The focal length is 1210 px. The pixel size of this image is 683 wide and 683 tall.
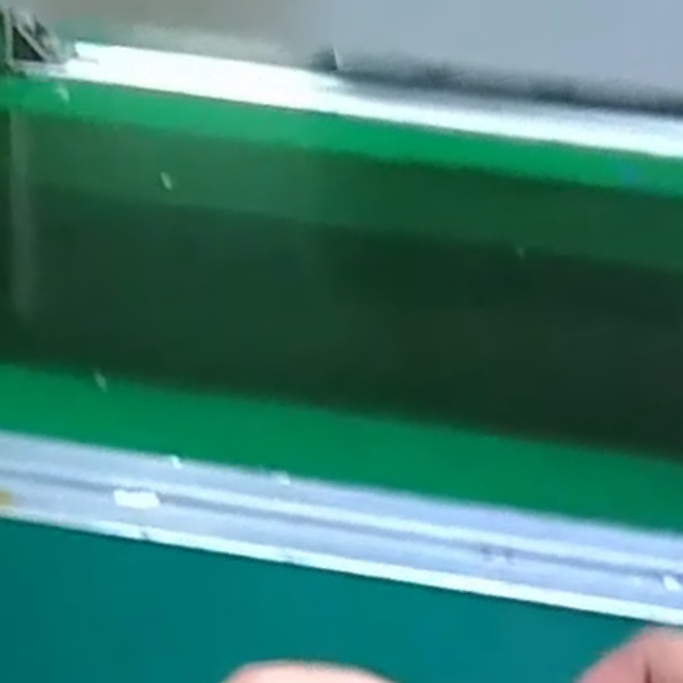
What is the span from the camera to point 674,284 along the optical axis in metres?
0.724

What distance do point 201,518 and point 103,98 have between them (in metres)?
0.347

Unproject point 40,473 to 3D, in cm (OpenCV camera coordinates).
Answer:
(-11.6, 5.1, 45.5)

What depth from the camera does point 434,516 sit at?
0.471m

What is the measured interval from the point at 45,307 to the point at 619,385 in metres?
0.385

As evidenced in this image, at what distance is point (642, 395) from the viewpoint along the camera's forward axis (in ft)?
2.471

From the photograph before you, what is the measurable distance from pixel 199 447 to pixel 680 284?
1.120 ft

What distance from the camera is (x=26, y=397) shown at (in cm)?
49.3

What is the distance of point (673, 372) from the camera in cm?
74.1

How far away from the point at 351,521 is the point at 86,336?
0.420 m

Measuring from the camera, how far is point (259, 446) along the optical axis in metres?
0.510

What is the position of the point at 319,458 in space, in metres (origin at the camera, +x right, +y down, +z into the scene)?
(-0.010, 0.050, 0.511)

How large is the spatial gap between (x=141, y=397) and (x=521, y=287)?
0.329 meters

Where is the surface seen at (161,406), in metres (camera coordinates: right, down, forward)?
(-0.077, 0.028, 0.505)

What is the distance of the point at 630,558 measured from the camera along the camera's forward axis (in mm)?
473

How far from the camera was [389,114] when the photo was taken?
0.731m

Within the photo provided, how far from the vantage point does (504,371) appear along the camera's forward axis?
2.580ft

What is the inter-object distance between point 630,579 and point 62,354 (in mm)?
486
